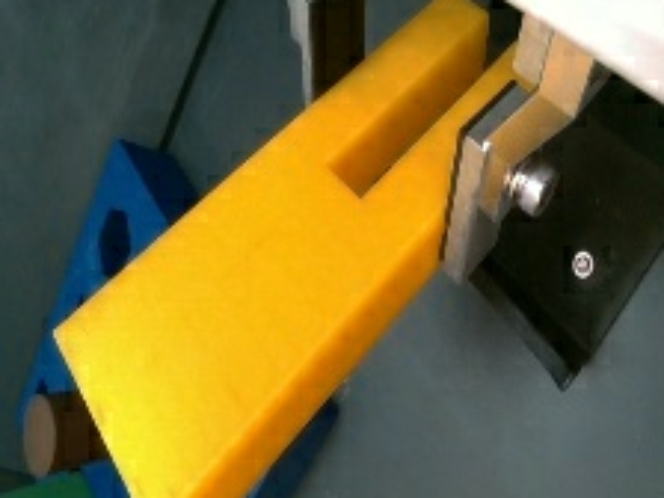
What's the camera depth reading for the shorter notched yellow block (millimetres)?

119 mm

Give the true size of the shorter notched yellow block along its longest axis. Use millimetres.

160 mm

